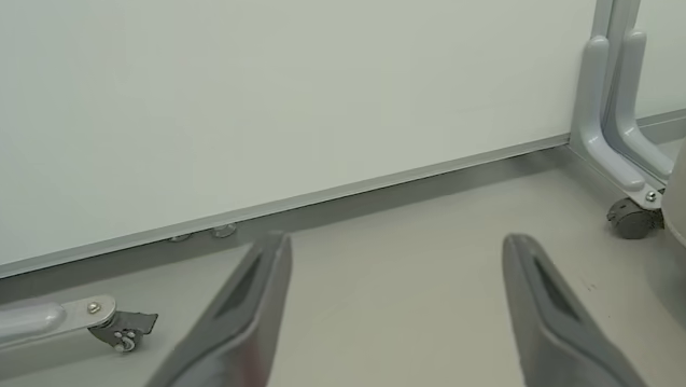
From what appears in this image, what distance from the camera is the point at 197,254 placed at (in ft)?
2.661

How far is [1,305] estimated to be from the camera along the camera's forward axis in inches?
30.25

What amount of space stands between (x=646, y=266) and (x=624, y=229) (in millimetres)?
68

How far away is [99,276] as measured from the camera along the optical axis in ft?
2.614

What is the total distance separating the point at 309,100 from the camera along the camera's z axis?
704 millimetres

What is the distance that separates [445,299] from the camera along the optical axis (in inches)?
26.95

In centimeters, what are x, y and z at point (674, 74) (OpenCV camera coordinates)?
(54.8, -19.7, 83.6)

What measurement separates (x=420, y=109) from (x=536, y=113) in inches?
7.87

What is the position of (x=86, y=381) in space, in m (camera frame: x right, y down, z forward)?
(-0.311, 0.228, 0.646)

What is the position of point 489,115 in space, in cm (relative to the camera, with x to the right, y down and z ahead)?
(22.2, -11.7, 78.8)

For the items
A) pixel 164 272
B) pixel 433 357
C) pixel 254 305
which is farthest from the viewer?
pixel 164 272

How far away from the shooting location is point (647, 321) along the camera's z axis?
0.617 metres

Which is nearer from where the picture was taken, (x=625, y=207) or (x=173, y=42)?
(x=173, y=42)

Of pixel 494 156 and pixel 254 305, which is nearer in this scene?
pixel 254 305

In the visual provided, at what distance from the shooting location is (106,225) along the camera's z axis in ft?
2.371

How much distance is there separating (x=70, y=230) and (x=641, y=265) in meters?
0.769

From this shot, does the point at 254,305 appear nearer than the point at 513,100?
Yes

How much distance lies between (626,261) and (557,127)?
24.7 centimetres

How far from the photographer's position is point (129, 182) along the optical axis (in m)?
0.699

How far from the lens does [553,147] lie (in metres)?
0.858

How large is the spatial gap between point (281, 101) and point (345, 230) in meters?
0.232

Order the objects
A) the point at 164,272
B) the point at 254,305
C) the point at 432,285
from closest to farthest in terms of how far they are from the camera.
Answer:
the point at 254,305 → the point at 432,285 → the point at 164,272

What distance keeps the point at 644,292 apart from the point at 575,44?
367 millimetres
